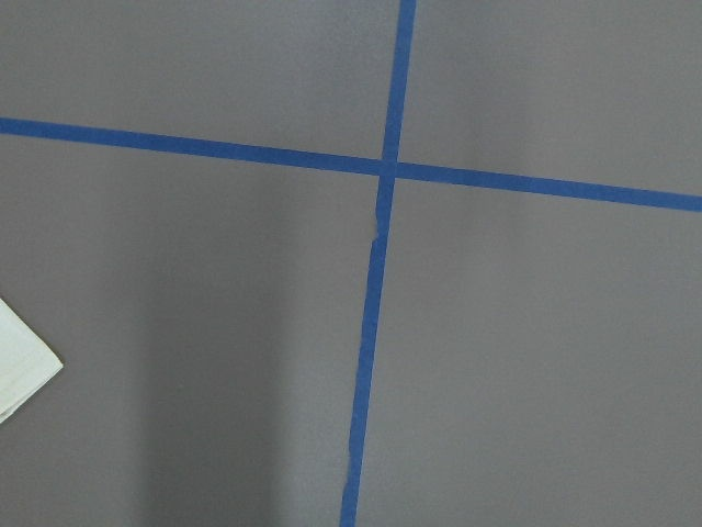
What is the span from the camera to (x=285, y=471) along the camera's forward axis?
326 millimetres

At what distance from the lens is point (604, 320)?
0.33 meters

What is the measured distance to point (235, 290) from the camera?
0.32 meters

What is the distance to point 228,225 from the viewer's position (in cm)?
31.9

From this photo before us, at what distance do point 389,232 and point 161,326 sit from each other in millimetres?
156

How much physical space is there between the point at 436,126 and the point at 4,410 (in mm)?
325

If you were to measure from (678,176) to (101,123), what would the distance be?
365 millimetres

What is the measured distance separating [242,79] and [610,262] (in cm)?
25.9

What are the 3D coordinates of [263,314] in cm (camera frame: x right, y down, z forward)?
(-5.6, 3.3, 32.2)

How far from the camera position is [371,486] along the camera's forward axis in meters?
0.33

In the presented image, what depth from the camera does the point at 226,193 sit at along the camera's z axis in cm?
31.9

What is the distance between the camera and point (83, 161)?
31.7 cm

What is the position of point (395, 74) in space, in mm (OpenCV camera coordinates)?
(27, -117, 317)

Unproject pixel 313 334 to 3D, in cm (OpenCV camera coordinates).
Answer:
(-2.5, 4.6, 32.3)

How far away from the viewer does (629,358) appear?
32.6 cm

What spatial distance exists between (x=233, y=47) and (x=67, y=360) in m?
0.22

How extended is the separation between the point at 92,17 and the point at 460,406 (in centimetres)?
33.6

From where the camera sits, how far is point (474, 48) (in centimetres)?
31.7
